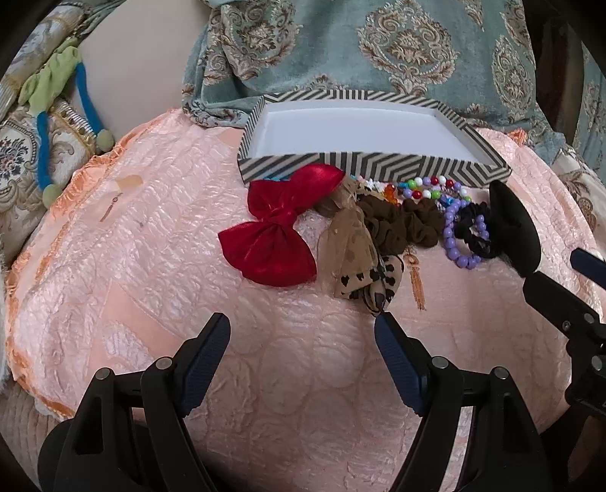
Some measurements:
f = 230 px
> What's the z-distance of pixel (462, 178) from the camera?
It's about 21.3 centimeters away.
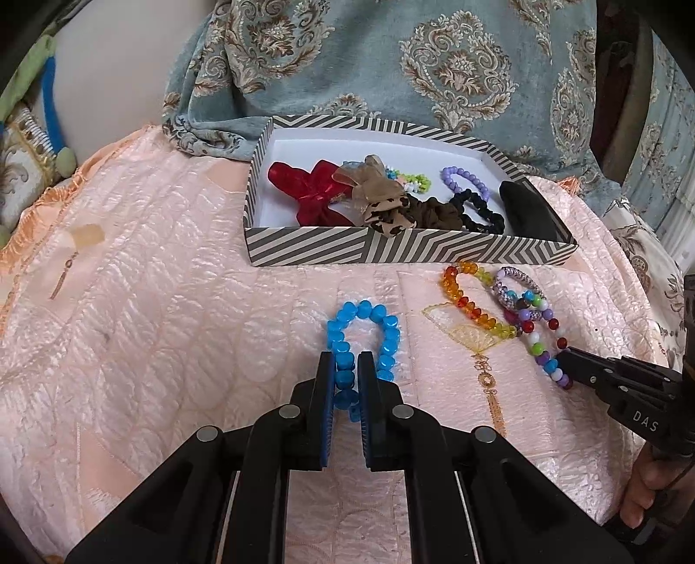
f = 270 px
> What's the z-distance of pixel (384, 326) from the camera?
It's about 15.7 centimeters away.
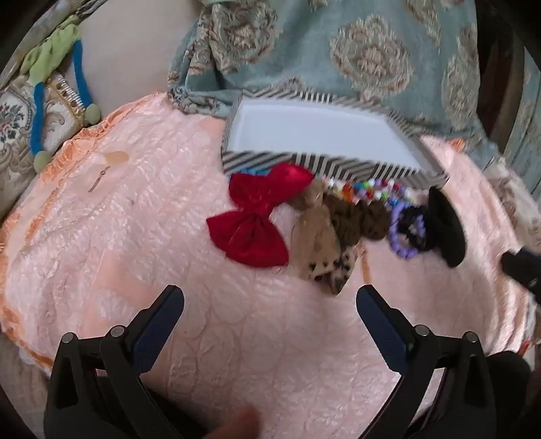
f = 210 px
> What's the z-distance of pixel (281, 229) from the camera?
It's about 19.1 centimeters away.
